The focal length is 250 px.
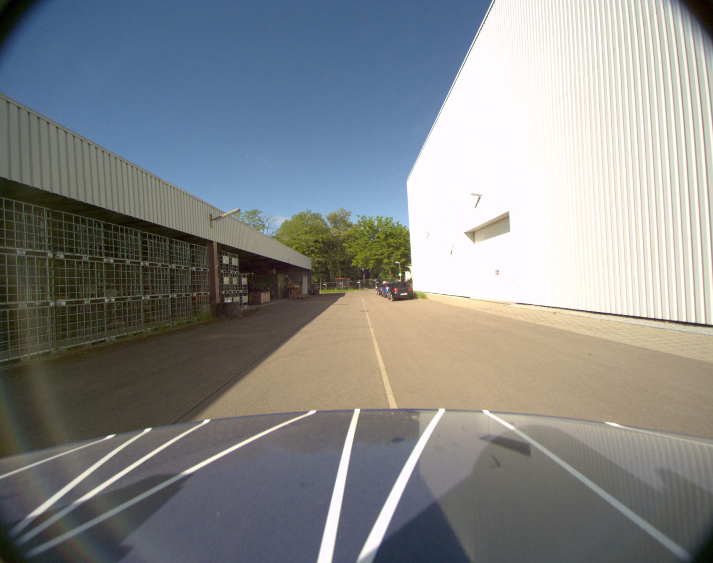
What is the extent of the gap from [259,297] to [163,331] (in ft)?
38.0

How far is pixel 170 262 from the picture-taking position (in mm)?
10821

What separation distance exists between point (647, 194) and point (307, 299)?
2449 cm

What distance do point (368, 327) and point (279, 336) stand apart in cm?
334

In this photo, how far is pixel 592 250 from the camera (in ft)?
24.8

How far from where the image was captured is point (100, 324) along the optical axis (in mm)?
7091

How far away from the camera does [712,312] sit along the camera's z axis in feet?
16.6

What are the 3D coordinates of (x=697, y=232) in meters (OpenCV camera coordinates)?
(7.06, -1.07, 5.20)

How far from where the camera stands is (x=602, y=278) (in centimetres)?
726

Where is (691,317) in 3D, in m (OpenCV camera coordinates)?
(7.17, 0.71, 5.38)

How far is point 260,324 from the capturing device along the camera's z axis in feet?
35.1

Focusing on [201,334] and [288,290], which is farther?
[288,290]

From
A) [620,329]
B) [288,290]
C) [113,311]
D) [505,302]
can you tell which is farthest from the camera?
[288,290]

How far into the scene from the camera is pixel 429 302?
54.7 ft

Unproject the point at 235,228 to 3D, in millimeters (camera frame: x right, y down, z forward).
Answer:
(-7304, -3355, 14919)

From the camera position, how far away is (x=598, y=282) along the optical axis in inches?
292

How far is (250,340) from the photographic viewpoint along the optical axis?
7.69 metres

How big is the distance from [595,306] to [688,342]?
2722mm

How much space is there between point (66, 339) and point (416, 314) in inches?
488

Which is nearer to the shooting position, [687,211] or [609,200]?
[687,211]

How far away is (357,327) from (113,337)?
24.6 ft

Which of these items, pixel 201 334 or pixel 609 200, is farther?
pixel 201 334

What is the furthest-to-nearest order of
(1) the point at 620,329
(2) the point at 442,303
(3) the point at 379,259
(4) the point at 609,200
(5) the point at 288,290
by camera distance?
(3) the point at 379,259, (5) the point at 288,290, (2) the point at 442,303, (4) the point at 609,200, (1) the point at 620,329
